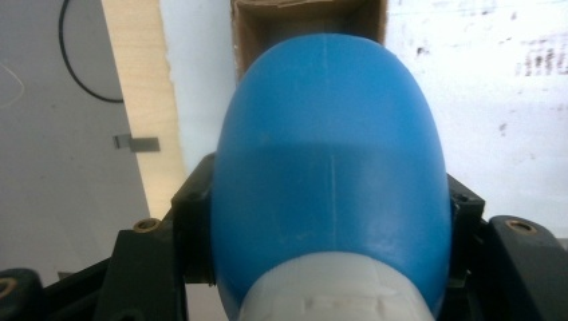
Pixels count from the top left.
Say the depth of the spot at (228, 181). From the look of it, the spot at (228, 181) is 2.8 inches from the camera.
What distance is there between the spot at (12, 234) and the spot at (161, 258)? The spot at (12, 234) and the spot at (161, 258) are 69.8 inches apart.
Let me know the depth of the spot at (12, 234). Seen from the camera, the spot at (12, 234) lies at a depth of 51.9 inches.
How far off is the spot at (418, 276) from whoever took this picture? The spot at (418, 276) sits 2.5 inches from the camera.
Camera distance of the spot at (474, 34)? The distance from the camera to the spot at (474, 34) is 13.0 inches.
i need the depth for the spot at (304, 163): In camera coordinates, the spot at (304, 163) has a depth of 2.5 inches.
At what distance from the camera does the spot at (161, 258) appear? The camera sees the spot at (161, 258) at a depth of 2.4 inches.
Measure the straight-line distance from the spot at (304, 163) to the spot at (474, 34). The segment joining the spot at (304, 163) and the spot at (474, 34) has a length of 14.5 inches.
